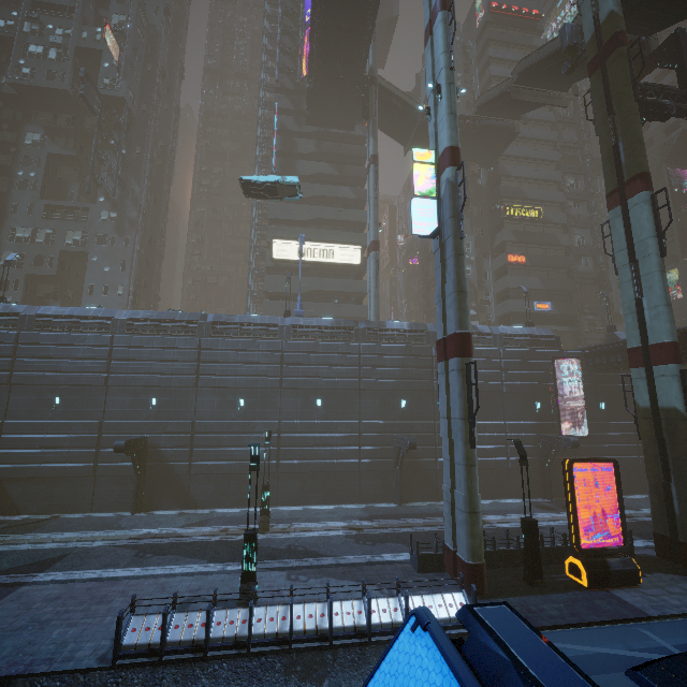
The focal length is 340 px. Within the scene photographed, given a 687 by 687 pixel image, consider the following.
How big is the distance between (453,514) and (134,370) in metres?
22.4

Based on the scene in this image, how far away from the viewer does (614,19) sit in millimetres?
19797

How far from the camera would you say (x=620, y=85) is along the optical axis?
19188 mm

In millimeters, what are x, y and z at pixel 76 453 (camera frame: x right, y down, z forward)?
(-17812, 7347, 22938)

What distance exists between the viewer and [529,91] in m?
31.8

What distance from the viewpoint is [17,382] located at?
76.0ft

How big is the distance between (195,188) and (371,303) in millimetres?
55193

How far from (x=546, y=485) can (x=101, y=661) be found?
2865cm

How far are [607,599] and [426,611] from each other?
13989mm

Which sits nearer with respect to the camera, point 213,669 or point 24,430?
point 213,669

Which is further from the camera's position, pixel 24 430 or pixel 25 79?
pixel 25 79

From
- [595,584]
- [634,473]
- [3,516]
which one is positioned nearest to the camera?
[595,584]

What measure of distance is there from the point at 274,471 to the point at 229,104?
79.0 metres

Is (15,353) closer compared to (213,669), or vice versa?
(213,669)

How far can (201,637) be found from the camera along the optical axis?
10.1 meters

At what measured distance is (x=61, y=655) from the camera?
980 centimetres

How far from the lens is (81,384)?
23.7 meters

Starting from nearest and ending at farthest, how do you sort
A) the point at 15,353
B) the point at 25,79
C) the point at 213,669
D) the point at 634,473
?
the point at 213,669 < the point at 15,353 < the point at 634,473 < the point at 25,79

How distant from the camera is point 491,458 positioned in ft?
88.8

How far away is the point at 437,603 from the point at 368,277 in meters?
25.9

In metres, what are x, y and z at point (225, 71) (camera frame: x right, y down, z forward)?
(-25.28, -58.52, 73.88)

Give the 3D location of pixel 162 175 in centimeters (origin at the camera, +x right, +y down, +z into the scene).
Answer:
(-2536, -2355, 4816)

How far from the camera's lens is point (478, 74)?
49.1 meters
